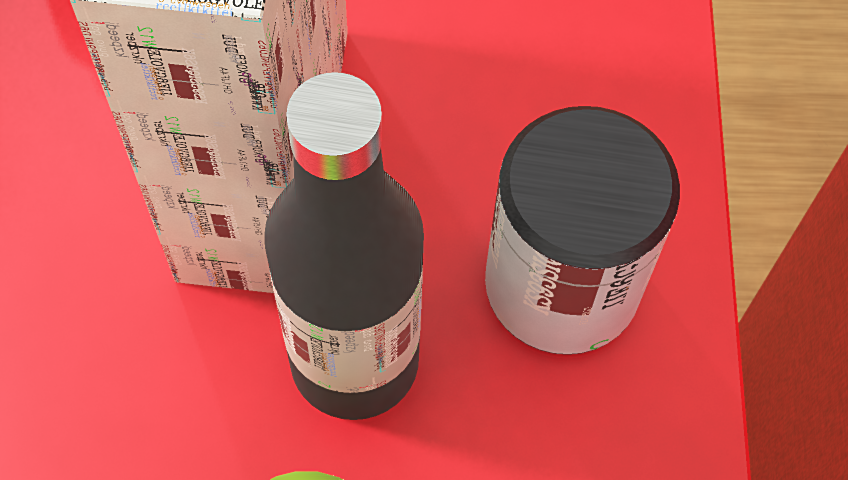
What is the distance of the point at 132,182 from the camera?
0.697 m

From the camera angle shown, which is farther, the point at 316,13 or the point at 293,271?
the point at 316,13

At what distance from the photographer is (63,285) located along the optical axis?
26.53 inches

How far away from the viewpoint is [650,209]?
573mm

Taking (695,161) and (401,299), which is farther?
(695,161)

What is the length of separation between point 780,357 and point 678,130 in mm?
609

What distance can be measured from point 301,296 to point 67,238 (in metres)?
0.205

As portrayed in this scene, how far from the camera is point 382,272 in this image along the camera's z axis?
0.516 meters

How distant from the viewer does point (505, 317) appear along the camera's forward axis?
0.654m

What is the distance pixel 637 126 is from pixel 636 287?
0.070m

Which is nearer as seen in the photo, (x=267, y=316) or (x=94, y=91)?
(x=267, y=316)

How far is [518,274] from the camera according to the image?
0.603 meters

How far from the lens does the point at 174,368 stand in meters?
0.658

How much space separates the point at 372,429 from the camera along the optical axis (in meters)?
0.647

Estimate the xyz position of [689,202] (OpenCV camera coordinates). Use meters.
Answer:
(0.130, -0.018, 0.697)

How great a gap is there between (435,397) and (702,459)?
4.88 inches

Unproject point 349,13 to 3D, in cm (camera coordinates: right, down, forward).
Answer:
(-3.9, -11.7, 73.9)
